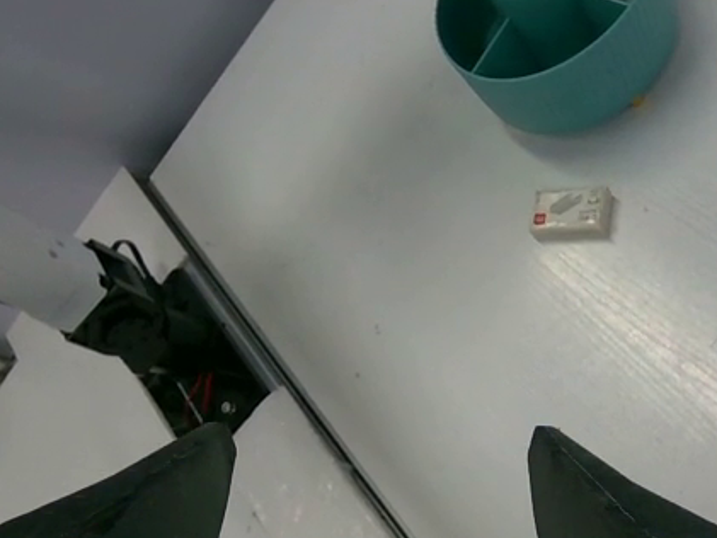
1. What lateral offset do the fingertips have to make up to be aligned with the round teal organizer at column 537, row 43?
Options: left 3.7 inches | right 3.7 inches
right 3.7 inches
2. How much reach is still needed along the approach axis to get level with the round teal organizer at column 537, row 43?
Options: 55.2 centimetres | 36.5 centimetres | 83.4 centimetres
36.5 centimetres
